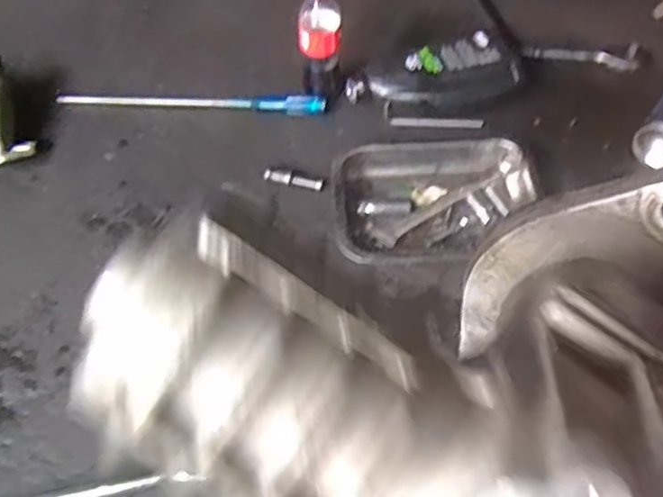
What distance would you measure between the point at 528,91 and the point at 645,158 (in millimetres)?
191

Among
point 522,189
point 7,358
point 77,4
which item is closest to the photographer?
point 7,358

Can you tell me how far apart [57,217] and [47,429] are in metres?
0.283

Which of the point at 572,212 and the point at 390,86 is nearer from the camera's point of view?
the point at 572,212

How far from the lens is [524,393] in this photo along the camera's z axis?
10.2cm

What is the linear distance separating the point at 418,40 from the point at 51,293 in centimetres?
63.7

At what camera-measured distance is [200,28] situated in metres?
1.080

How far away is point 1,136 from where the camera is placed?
91.7 cm

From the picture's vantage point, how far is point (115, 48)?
1092 millimetres

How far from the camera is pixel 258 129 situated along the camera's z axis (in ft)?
3.148

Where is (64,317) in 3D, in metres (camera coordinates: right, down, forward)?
(-0.314, 0.081, 0.807)

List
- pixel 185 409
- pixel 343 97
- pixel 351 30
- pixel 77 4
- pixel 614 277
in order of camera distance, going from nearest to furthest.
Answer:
pixel 185 409, pixel 614 277, pixel 343 97, pixel 351 30, pixel 77 4

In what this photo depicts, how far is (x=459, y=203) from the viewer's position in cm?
85.7

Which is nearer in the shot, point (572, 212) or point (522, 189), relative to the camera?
point (572, 212)

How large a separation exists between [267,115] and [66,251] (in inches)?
12.82

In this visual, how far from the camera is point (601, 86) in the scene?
973 millimetres

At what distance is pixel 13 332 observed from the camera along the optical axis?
2.622ft

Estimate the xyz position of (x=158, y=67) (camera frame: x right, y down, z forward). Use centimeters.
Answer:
(-26.8, -28.1, 106.0)

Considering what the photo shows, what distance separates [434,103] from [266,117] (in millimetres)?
235

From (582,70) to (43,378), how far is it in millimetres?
827

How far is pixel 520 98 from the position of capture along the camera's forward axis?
0.975 meters

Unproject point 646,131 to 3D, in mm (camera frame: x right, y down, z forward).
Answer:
(398, -149, 860)

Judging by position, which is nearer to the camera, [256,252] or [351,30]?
[256,252]
